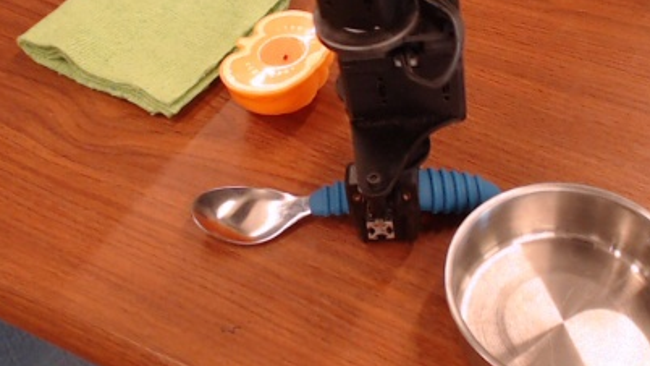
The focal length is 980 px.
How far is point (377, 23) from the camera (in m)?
0.35
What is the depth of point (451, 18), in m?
0.36
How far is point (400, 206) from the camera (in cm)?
39.3
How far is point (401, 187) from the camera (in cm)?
38.5
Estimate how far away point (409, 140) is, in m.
0.38
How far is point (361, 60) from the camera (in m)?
0.37
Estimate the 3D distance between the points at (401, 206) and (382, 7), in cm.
8.8
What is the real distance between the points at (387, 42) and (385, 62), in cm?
1.3
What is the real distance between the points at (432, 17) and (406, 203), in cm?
7.7
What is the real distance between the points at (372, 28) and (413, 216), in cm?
8.5
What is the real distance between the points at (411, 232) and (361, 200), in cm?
3.2
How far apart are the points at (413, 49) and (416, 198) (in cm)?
6.5
